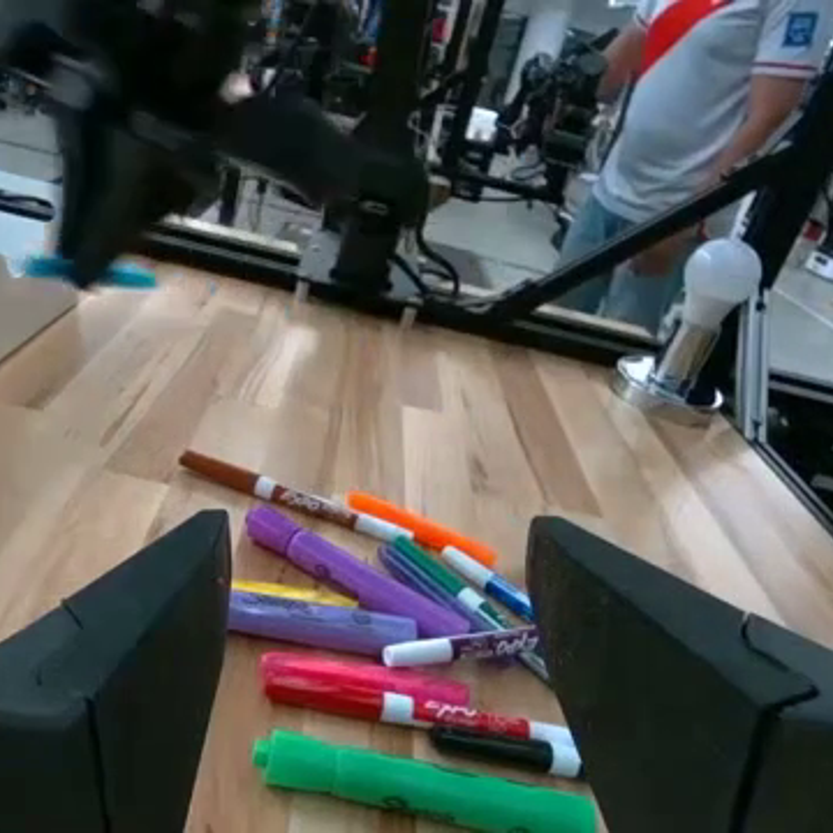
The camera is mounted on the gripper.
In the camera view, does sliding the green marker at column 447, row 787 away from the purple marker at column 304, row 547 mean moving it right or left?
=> right
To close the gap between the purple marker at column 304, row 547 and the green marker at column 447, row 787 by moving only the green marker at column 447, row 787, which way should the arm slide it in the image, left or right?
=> left
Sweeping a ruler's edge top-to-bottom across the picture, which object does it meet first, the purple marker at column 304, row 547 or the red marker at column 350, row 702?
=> the purple marker
